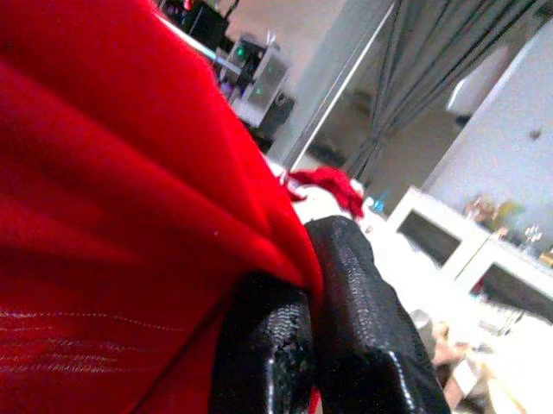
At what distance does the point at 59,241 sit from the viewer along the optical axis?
0.06 meters

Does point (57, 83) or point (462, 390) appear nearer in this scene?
point (57, 83)

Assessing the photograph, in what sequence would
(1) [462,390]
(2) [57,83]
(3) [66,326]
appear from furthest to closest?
(1) [462,390]
(3) [66,326]
(2) [57,83]

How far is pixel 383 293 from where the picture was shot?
63 mm

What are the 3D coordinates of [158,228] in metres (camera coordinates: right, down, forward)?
(-0.020, 0.004, 0.059)

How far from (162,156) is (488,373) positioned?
365 millimetres

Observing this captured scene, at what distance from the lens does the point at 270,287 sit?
64mm

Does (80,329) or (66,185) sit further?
(80,329)

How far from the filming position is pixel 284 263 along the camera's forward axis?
0.06 meters

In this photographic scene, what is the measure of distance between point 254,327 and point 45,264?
0.133ft

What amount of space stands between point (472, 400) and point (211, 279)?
0.36 metres

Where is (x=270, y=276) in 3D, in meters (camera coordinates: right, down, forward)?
(-0.001, 0.014, 0.066)

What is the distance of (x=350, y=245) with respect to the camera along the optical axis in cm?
7.4

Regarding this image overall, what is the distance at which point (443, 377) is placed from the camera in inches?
12.88

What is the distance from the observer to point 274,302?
61mm

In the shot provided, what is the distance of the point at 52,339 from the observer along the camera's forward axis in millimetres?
78

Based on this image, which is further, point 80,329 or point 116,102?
point 80,329

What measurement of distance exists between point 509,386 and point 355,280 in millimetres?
331

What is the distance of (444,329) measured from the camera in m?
0.34

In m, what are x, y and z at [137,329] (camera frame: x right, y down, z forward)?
(-0.032, 0.029, 0.081)

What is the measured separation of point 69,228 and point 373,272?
0.06m

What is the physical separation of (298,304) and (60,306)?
5.1 cm

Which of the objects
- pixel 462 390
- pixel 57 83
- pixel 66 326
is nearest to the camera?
pixel 57 83
